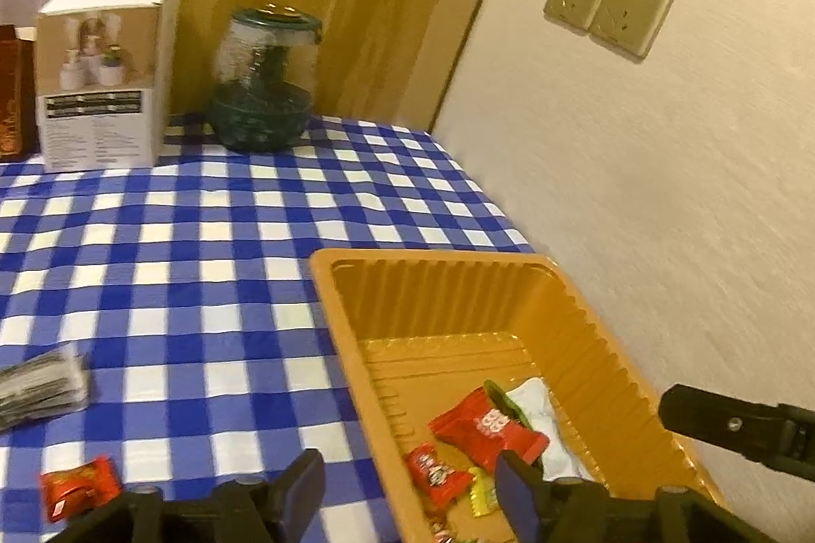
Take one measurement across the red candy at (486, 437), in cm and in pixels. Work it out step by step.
Real size: about 3.5 cm
Opposite edges: (470, 458), (504, 414)
Apparent size = sqrt((504 - 470)^2 + (458 - 414)^2) = 56 px
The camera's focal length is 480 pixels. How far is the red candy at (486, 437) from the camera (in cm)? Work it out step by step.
Distance = focal length * real size / apparent size = 480 * 3.5 / 56 = 30.0 cm
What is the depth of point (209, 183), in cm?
44.9
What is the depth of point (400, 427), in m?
0.32
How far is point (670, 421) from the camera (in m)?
0.20
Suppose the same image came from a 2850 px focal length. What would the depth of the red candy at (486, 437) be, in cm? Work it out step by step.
Distance = focal length * real size / apparent size = 2850 * 3.5 / 56 = 178.1 cm
